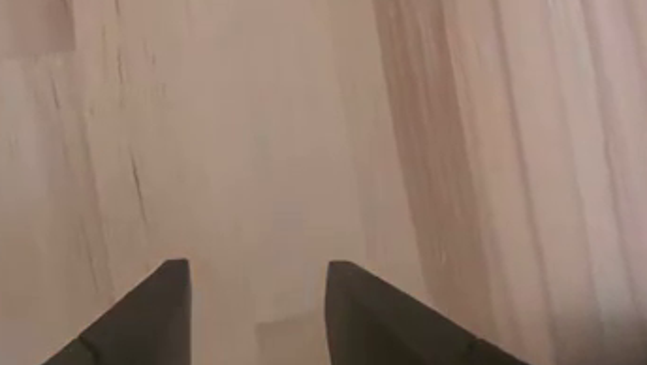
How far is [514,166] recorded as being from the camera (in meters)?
0.25

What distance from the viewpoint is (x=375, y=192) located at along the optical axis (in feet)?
0.76

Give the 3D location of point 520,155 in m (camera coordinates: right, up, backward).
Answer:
(0.073, 0.010, -0.252)

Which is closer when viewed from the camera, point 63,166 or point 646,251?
point 63,166

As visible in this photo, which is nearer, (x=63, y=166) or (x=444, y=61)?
(x=63, y=166)

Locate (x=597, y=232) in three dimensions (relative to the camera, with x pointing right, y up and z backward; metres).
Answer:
(0.105, -0.020, -0.262)

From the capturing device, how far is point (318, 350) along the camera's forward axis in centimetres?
22.1

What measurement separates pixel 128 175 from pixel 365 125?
8.8cm

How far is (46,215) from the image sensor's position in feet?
0.62

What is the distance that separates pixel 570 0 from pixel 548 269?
107mm

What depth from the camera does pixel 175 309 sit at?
81 millimetres

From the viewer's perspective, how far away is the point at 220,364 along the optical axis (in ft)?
0.68

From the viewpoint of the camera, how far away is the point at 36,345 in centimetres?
18.7

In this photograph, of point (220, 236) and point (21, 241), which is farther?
point (220, 236)

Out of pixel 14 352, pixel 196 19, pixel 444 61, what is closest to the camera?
pixel 14 352

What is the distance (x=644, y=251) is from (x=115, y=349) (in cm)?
25.1

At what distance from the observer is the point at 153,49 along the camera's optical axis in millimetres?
204

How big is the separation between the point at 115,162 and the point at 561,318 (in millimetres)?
180

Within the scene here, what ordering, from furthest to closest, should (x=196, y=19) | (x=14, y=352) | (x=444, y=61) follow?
(x=444, y=61)
(x=196, y=19)
(x=14, y=352)

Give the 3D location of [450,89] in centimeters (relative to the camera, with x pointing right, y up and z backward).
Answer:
(4.6, 3.5, -24.2)

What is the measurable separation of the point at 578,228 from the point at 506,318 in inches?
1.83

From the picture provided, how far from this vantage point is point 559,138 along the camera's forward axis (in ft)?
0.85

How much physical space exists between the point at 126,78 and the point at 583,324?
198 mm
